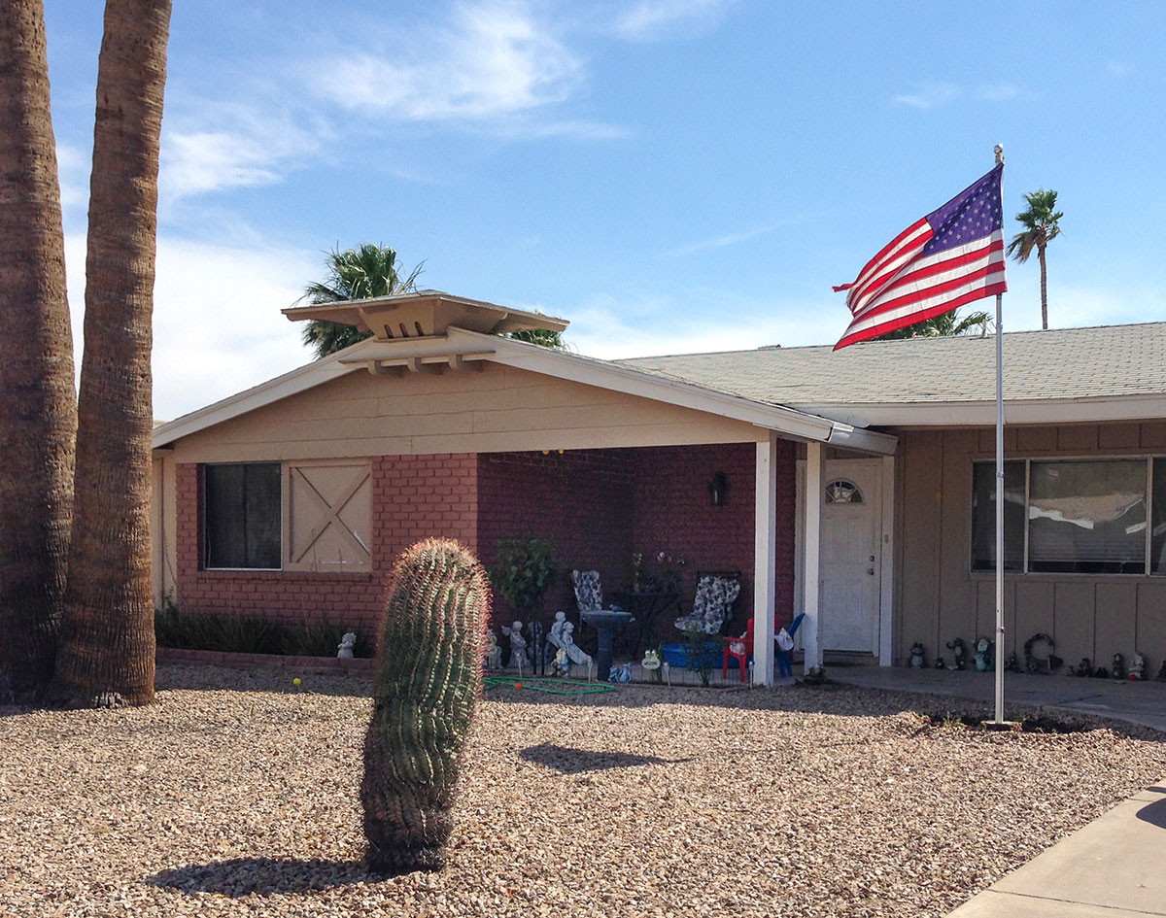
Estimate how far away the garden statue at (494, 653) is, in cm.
1242.2
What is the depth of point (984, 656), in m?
12.789
